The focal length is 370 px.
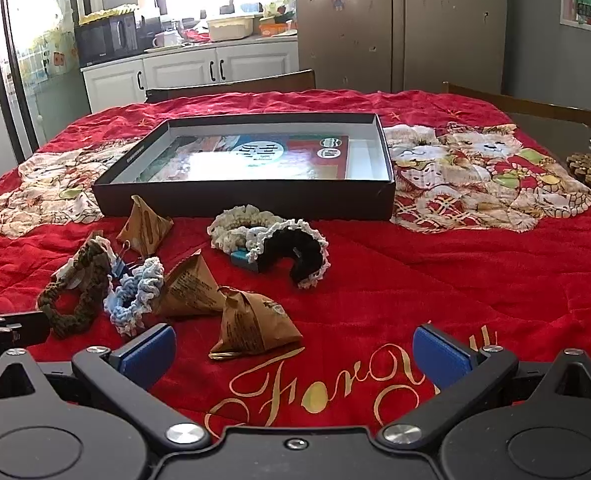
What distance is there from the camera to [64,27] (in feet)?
5.59

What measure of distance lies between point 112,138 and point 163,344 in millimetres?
603

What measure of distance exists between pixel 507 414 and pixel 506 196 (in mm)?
379

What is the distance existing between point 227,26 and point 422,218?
1909 millimetres

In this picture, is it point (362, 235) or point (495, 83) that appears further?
point (495, 83)

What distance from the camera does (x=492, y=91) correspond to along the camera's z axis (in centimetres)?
136.6

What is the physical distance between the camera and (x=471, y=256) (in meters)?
0.29

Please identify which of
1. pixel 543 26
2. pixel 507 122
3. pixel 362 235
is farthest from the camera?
pixel 543 26

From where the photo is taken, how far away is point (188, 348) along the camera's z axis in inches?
9.05

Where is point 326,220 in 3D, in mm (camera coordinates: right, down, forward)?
(29, -18, 348)

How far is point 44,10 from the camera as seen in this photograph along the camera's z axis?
1.50 m

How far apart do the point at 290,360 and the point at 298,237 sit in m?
0.09

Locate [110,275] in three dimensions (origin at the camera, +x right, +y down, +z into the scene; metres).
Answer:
(-0.148, 0.028, 0.270)

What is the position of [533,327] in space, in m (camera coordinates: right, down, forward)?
(0.166, 0.062, 0.216)

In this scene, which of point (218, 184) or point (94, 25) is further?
point (94, 25)

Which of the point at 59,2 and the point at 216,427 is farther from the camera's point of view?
the point at 59,2

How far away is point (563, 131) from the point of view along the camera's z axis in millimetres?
591

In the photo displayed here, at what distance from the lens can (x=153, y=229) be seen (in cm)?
32.2

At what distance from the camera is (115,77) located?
1.84m

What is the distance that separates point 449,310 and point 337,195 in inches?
5.69

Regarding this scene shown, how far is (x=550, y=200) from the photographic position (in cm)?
35.2

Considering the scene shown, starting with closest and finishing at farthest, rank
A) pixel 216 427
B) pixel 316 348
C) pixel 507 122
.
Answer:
pixel 216 427, pixel 316 348, pixel 507 122

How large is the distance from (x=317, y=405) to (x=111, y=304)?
167 millimetres
